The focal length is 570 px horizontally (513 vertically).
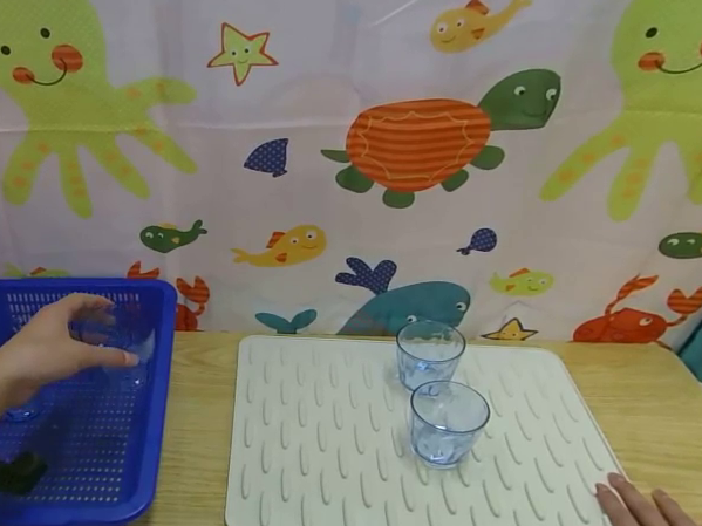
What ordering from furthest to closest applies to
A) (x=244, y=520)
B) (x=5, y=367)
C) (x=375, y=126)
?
(x=375, y=126)
(x=244, y=520)
(x=5, y=367)

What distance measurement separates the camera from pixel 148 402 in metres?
0.52

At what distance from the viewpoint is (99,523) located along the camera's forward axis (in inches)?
15.87

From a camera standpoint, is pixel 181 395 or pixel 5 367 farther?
pixel 181 395

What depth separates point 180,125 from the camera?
1.911 ft

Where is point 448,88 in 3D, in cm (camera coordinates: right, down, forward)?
(8.8, -18.5, 59.8)

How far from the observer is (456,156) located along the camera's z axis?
645mm

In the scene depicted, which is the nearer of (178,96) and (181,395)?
(178,96)

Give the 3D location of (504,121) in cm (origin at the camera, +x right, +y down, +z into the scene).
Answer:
(14.5, -15.4, 62.9)

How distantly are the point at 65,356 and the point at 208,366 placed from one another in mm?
288

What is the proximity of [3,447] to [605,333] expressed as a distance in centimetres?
75.1

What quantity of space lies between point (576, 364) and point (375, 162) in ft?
1.31

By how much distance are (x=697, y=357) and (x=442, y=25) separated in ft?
1.79

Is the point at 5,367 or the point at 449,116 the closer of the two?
the point at 5,367

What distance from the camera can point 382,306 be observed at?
76.2 centimetres

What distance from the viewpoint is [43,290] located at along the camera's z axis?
65.8 centimetres

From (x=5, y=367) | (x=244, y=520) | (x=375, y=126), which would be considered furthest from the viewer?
(x=375, y=126)

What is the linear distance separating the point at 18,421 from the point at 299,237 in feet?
1.33

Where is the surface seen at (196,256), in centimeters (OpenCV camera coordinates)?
(-18.8, -1.1, 68.7)

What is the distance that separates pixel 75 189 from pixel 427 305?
1.530 feet

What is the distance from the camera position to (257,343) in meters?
0.73

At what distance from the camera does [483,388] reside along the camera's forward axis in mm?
720

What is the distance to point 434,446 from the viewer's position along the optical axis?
60.4cm
